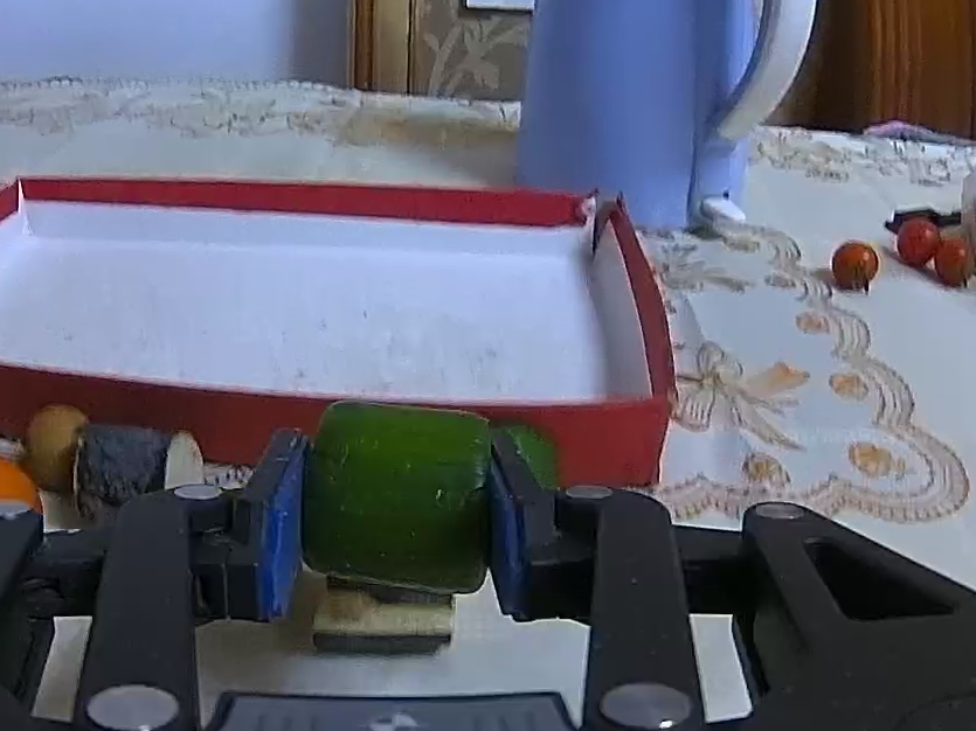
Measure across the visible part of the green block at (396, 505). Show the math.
True size ≈ 2.8 cm
Edge pixels: (389, 585), (406, 407)
Apparent size = sqrt((406 - 389)^2 + (585 - 407)^2) = 179 px
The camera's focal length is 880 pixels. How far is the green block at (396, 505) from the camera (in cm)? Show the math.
Depth = focal length * true size / apparent size = 880 * 2.8 / 179 = 13.8 cm
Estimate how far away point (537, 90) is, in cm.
53.5
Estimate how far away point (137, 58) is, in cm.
111.3
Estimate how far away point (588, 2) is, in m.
0.480
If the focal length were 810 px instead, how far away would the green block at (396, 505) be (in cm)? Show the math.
Depth = focal length * true size / apparent size = 810 * 2.8 / 179 = 12.7 cm
